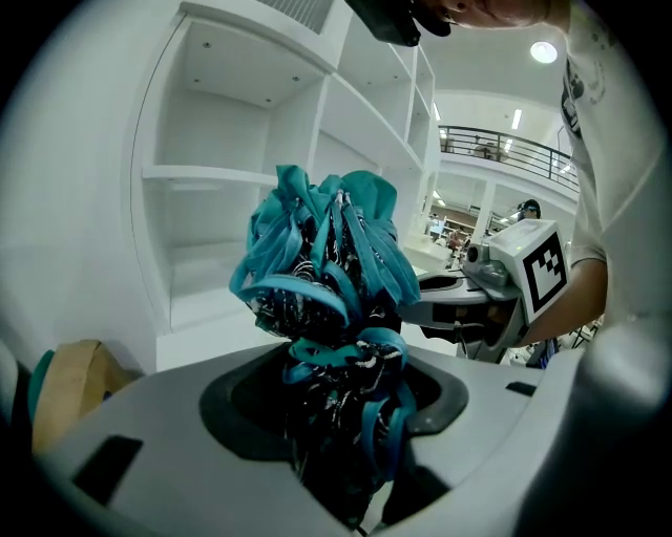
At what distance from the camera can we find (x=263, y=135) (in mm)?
358

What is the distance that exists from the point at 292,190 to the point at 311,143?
25.1 cm

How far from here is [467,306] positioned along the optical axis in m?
0.117

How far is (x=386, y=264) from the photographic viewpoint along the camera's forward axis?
9.4 cm

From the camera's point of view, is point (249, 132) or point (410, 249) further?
point (410, 249)

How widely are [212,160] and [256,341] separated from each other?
446mm

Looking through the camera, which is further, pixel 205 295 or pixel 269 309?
pixel 205 295

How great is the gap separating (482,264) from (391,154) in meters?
0.680

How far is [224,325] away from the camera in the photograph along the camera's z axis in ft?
0.809

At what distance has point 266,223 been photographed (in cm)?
9.3

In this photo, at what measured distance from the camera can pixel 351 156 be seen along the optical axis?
0.640 meters

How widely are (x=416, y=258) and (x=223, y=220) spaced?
1355mm

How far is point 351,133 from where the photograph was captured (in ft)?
1.563

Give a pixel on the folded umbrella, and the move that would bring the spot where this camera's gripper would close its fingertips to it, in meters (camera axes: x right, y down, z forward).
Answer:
[331, 274], offset (-0.011, -0.049, -0.024)

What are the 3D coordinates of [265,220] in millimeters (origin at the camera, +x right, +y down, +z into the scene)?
(-46, -29, 93)

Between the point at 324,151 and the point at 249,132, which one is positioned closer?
the point at 249,132

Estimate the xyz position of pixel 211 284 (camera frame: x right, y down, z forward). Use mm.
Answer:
(-310, 45, 330)

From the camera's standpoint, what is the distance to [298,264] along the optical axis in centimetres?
8.7
